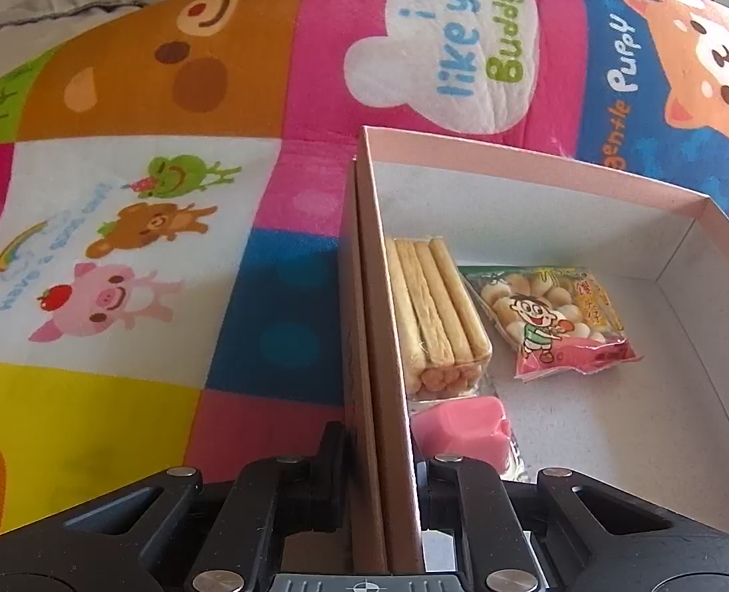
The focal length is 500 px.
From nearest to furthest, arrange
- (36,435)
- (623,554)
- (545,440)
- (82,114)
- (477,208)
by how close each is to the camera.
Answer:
(623,554)
(36,435)
(545,440)
(477,208)
(82,114)

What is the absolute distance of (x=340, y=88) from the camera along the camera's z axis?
29.9 centimetres

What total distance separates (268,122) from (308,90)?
0.108 feet

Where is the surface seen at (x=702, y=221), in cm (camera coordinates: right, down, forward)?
(18.4, -4.3, 22.5)

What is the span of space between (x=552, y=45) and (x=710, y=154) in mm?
157

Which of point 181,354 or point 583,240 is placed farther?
point 583,240

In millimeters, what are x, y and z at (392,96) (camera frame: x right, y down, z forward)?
(18, -129, 302)

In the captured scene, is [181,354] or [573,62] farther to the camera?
[573,62]

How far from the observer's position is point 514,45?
294 millimetres

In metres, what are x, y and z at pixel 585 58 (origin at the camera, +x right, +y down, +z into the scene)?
(0.155, -0.168, 0.297)

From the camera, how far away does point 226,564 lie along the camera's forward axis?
0.06 metres

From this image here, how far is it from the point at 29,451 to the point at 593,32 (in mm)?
406

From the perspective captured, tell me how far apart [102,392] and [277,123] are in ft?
0.67

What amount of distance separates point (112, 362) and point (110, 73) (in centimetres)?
21.8

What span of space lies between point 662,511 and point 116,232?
266 mm

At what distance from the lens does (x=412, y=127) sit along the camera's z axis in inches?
12.14

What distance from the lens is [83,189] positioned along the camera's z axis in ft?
0.94

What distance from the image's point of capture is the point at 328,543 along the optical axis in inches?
5.12

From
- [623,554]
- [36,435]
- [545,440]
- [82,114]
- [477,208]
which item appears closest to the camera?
[623,554]

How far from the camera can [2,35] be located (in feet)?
2.33

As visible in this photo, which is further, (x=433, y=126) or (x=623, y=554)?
(x=433, y=126)

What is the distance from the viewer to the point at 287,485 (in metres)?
0.09

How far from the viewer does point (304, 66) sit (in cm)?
29.3
